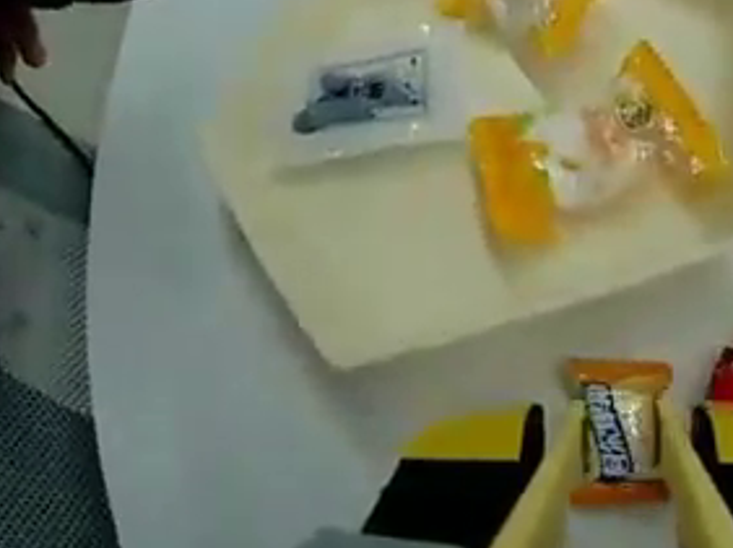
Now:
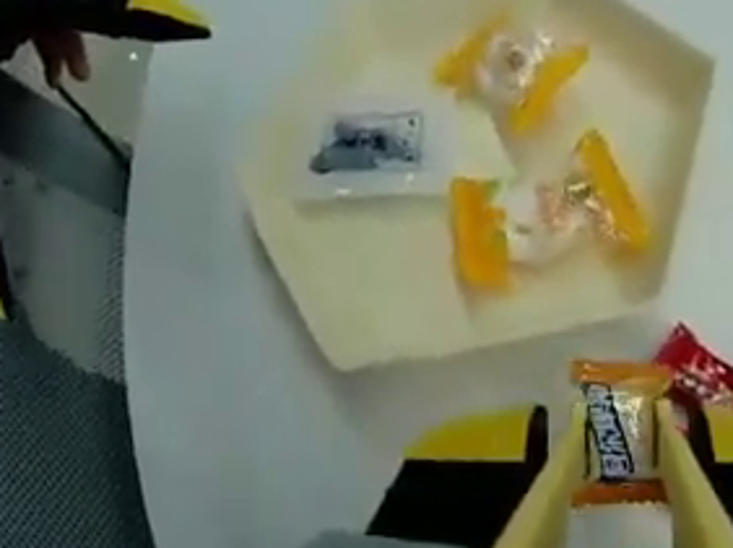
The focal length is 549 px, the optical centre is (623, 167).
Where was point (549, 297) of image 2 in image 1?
[611, 248]
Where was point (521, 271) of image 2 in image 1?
[568, 219]
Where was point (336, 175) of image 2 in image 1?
[325, 133]
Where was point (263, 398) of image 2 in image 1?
[250, 421]
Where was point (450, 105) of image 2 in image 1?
[460, 38]
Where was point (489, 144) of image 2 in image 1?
[511, 78]
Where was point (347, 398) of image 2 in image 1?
[355, 411]
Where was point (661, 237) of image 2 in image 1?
out of view
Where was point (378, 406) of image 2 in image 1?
[397, 418]
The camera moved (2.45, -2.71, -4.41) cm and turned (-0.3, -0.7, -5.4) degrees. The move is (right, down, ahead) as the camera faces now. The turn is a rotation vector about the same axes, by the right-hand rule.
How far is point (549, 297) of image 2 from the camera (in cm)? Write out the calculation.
Match in image 1: (611, 248)
Lens distortion: small
Without the rotation = (611, 248) rotated by (0.3, 0.7, 5.4) degrees = (610, 244)
Disparity in x = 610 - 549 = 61 px
Pixels from centre = 610 - 623 = -13 px
Depth = (focal length * move right - pixels from centre * move ahead) / disparity = (549 * 2.45 - (-13) * (-4.41)) / 61 = (1345.05 - 57.33) / 61 = 1287.72 / 61 = 21.1 cm
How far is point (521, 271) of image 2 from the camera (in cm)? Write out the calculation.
Match in image 1: (568, 219)
Lens distortion: small
Without the rotation = (568, 219) rotated by (0.3, 0.7, 5.4) degrees = (570, 211)
Disparity in y = 211 - 271 = -60 px
Pixels from centre = 211 - 167 = 44 px
Depth = (focal length * move down - pixels from centre * move ahead) / disparity = (549 * (-2.71) - 44 * (-4.41)) / (-60) = (-1487.79 - (-194.04)) / (-60) = -1293.75 / (-60) = 21.6 cm
